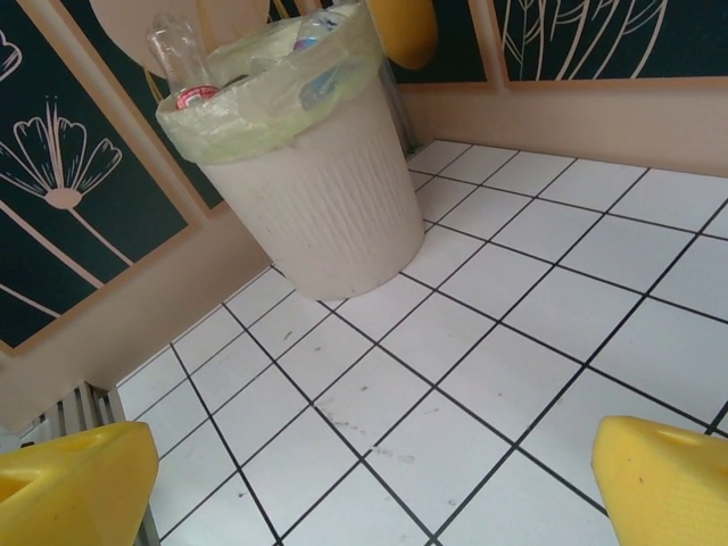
| left/right shift for the bin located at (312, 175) | left: 2.3 inches |
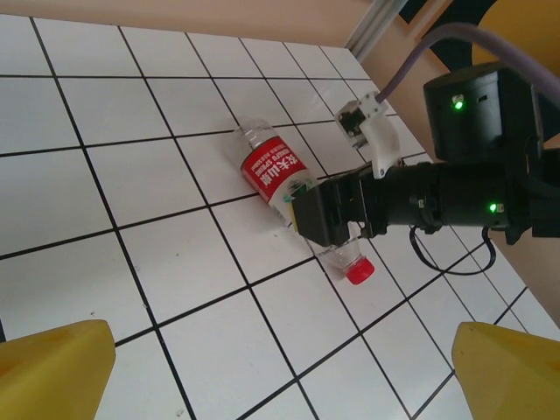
| left/right shift for the bottle | left: 0.4 inches |
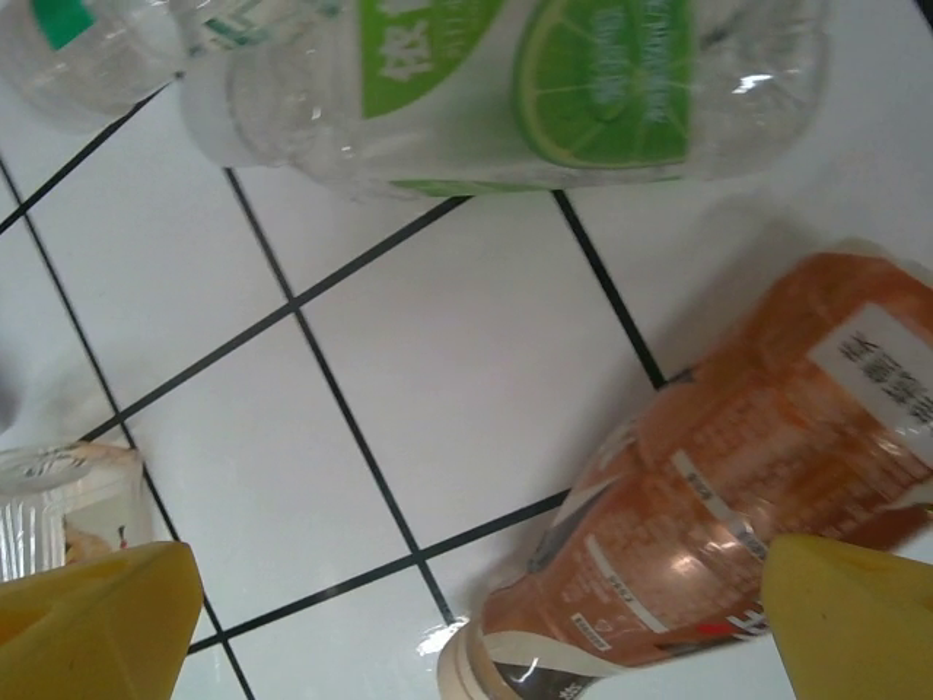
| left/right shift for the green label located at (416, 43) | left: 0.5 inches |
